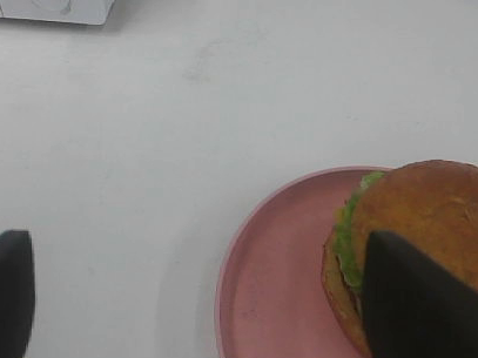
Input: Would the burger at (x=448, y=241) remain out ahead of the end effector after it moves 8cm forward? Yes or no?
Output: Yes.
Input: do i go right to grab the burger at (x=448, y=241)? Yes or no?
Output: Yes.
